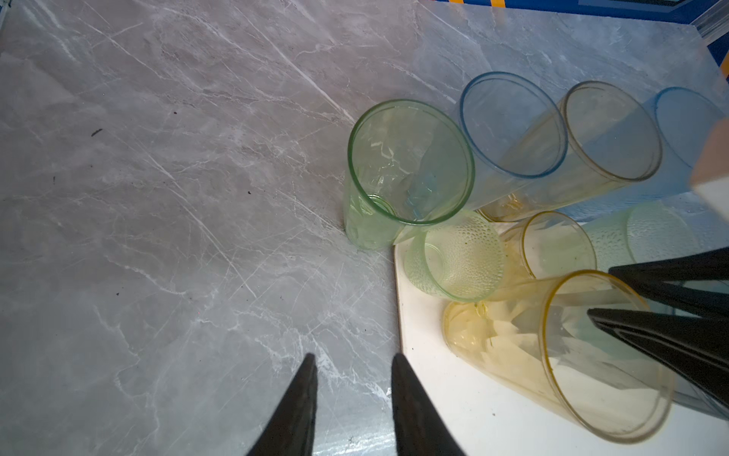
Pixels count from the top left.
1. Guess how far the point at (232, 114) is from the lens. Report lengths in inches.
12.1 in
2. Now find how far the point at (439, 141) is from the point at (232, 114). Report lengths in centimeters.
25.0 cm
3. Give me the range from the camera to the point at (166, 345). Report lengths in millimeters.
235 mm
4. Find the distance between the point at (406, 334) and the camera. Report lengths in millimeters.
263 mm
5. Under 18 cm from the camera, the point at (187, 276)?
no
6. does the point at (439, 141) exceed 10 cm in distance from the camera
yes
